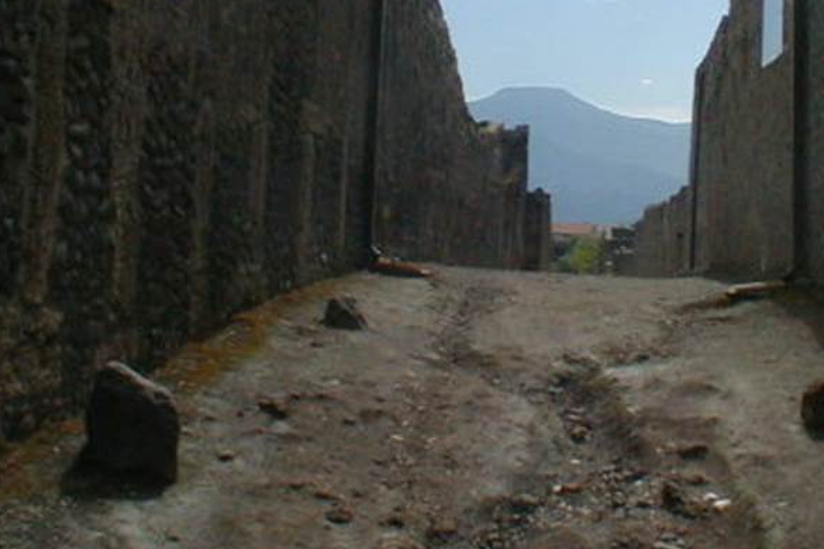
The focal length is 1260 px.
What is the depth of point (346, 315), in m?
7.930
